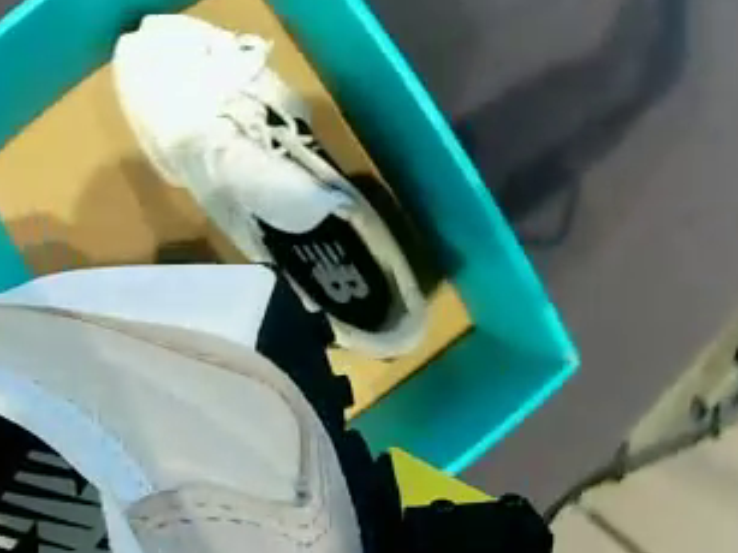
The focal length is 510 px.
**Question:** After mirroring the image top-to-bottom, is the shoe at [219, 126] on the right or left side?
**Answer:** Left

**Question:** A vertical line sweeps across the photo from left to right. Which does it reach last, the shoe or the shoebox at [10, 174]?
**Answer:** The shoe

**Question:** If the camera had to face the shoebox squarely, which way would it rotate, left or right?
**Answer:** Left

